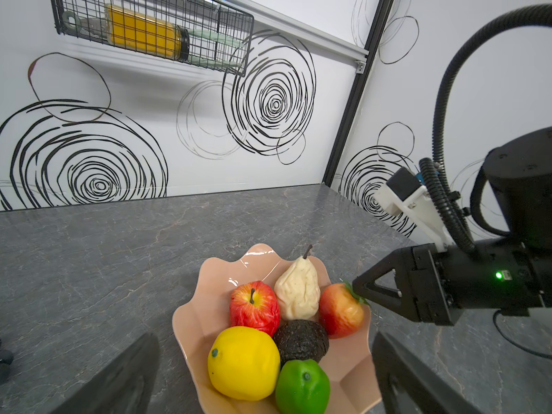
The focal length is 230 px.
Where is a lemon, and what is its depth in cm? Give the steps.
Location: (245, 358)
Edges: (208, 354), (278, 372)
Size in pixels = sqrt((278 - 208)^2 + (372 - 354)^2) = 72 px
True size ≈ 7.2 cm
Distance from the camera = focal length * true size / size in pixels = 230 * 7.2 / 72 = 23.0 cm
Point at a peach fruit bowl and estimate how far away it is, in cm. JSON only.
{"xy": [201, 318], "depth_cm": 29.1}
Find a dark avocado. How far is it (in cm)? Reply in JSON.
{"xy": [300, 338], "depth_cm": 26.9}
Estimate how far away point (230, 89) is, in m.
0.609
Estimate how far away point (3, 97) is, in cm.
41.0
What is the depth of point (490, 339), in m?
0.409
